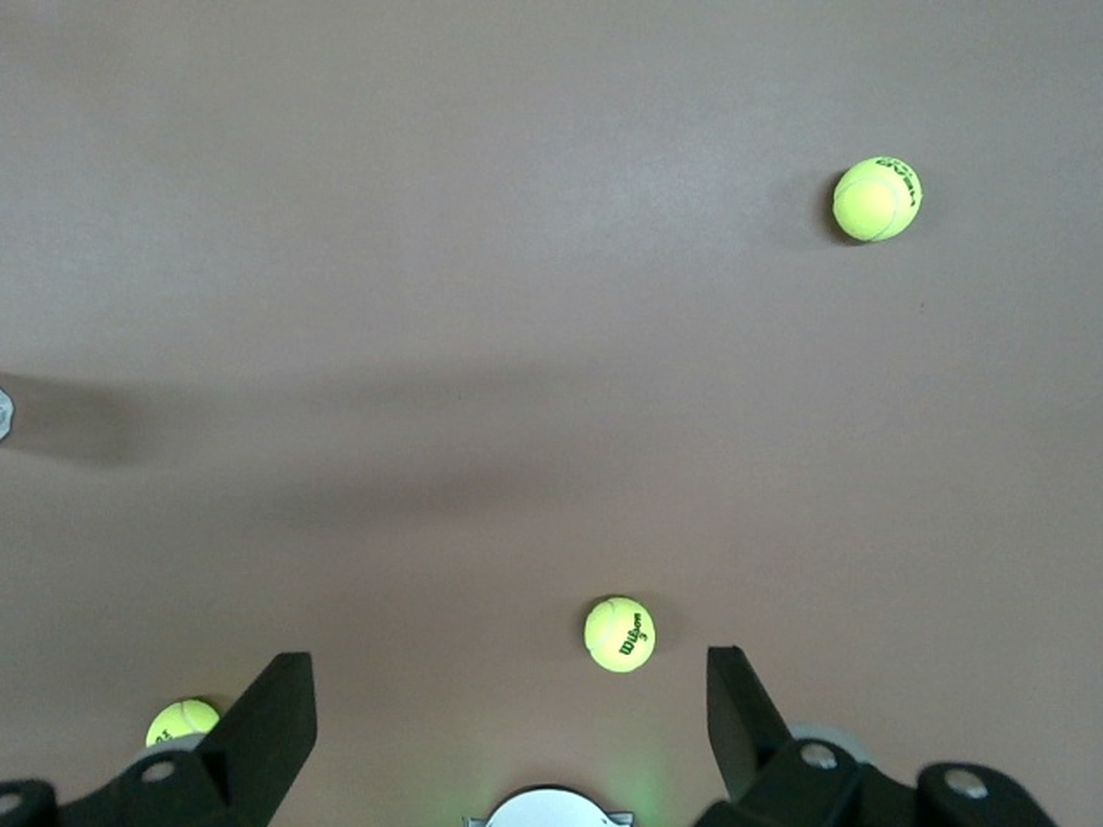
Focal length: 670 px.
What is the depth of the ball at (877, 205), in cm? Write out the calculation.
True size ≈ 6.5 cm
Endpoints: (877, 157), (877, 240)
Size in the image = 240 - 157 = 83 px
Distance = focal length * true size / size in the image = 670 * 6.5 / 83 = 52.5 cm
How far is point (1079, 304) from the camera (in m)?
0.595
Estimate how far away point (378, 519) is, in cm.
65.9
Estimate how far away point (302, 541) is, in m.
0.666
